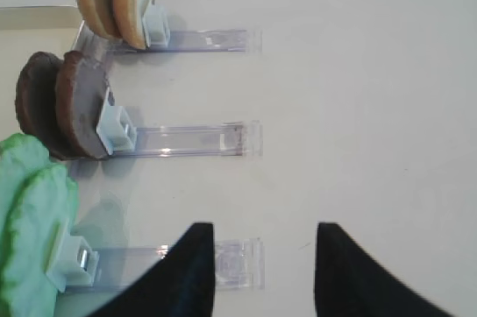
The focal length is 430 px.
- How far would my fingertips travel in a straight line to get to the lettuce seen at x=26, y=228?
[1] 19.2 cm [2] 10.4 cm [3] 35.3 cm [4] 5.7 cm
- 1
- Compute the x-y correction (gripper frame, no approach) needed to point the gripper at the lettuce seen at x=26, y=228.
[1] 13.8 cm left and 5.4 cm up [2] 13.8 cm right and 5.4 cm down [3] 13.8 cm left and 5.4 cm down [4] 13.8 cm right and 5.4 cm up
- 3
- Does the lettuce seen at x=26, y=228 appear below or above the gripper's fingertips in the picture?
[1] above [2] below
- 1
